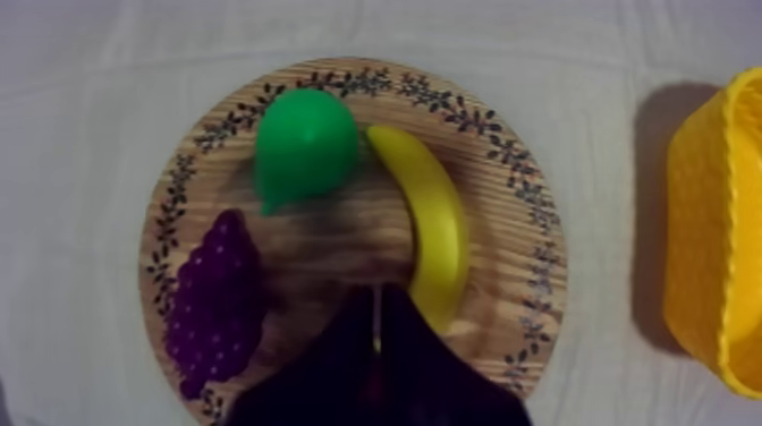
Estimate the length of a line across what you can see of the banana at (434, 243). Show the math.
Physical span ≈ 12.6 cm
Opposite edges: (404, 131), (454, 318)
Apparent span = √((454 − 404)² + (318 − 131)²) = 194 px
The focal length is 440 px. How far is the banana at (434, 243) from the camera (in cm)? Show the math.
Distance = focal length × physical span / apparent span = 440 × 12.6 / 194 = 28.6 cm
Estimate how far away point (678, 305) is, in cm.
25.1
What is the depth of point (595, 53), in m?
0.30
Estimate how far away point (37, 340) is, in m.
0.28
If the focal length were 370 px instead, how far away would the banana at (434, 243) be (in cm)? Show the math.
Distance = focal length × physical span / apparent span = 370 × 12.6 / 194 = 24.0 cm
